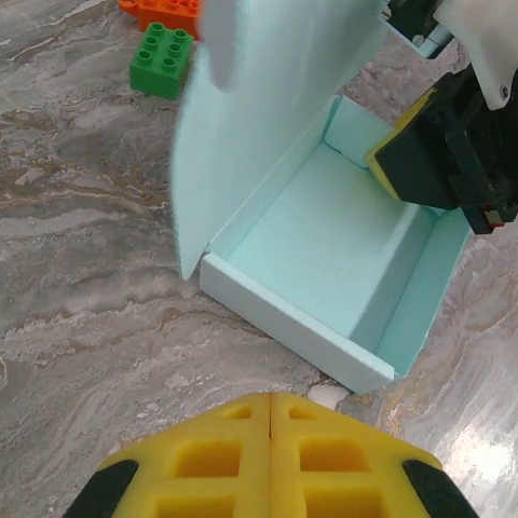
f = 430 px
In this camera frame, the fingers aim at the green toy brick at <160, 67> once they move up.
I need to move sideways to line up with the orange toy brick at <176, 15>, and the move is 67 mm to the left.
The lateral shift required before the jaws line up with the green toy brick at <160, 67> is 71 mm to the left.
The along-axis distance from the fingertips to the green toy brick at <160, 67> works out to 234 mm.
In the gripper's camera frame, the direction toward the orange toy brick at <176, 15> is up.
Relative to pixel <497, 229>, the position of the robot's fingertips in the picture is lower.
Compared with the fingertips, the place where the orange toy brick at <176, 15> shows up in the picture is higher.
